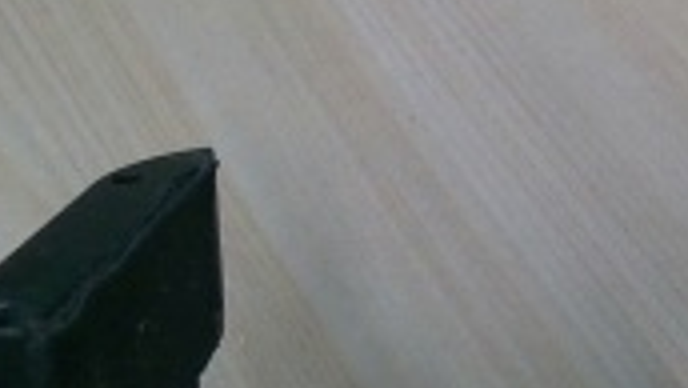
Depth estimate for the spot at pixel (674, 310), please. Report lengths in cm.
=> 13.3 cm
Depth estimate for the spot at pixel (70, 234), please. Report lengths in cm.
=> 8.0 cm
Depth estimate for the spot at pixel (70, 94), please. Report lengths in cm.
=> 15.9 cm
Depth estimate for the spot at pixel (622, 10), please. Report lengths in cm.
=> 15.8 cm
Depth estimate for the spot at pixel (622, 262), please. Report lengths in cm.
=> 13.7 cm
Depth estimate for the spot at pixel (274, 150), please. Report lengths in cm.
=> 15.1 cm
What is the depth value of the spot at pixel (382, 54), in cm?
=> 15.8 cm
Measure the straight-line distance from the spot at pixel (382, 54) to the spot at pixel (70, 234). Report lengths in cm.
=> 8.8 cm
